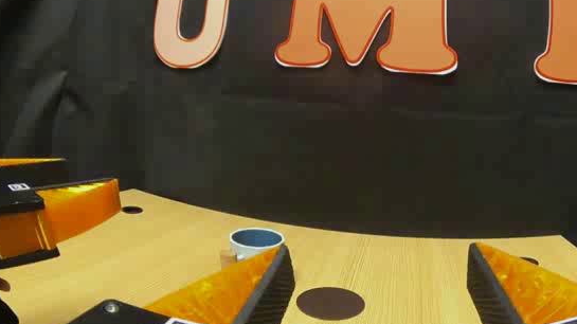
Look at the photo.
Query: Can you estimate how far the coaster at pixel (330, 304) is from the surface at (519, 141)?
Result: about 17.5 inches
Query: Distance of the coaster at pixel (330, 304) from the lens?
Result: about 16.5 inches
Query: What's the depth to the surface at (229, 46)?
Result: about 26.9 inches
